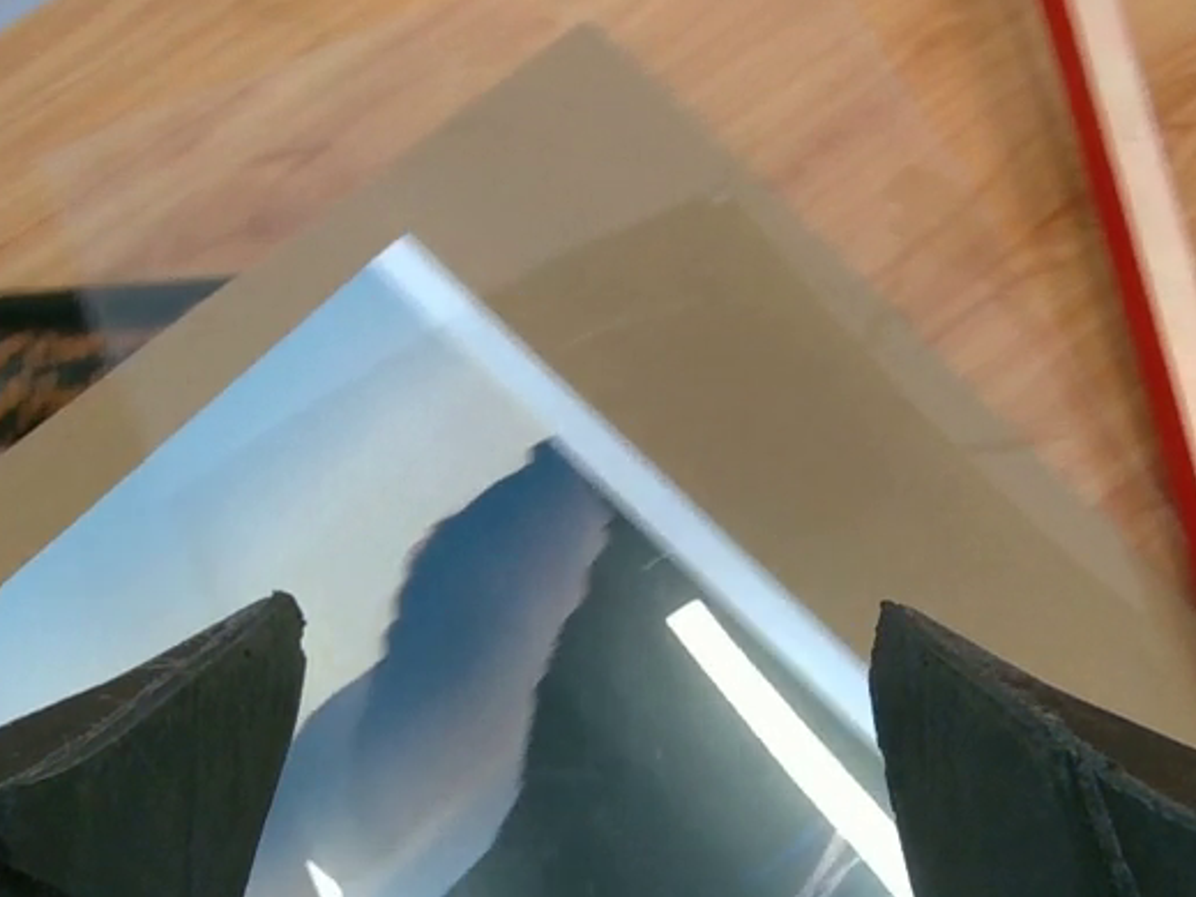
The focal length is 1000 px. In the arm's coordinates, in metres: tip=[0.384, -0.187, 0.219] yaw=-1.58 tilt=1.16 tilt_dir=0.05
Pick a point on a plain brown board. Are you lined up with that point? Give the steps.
Plain brown board: pixel (651, 268)
Spot straight below the gripper: (647, 707)
Gap right in the image ≈ 0.002 m
Gap up in the image ≈ 0.152 m
Image right, in the arm's axes = (cos(yaw), sin(yaw)) = (cos(-1.58), sin(-1.58)) = (-0.009, -1.000)
Image up, in the arm's axes = (-sin(yaw), cos(yaw)) = (1.000, -0.009)
Move = gap right × image right + gap up × image up = 0.002 × (-0.009, -1.000) + 0.152 × (1.000, -0.009) = (0.152, -0.003) m
Target = tip + move = (0.384, -0.187) + (0.152, -0.003) = (0.536, -0.190) m
Distance to move = √(0.152² + (-0.003)²) = 0.152 m
Lined up (within 0.02 m)? 0.152 ≥ 0.02, so no
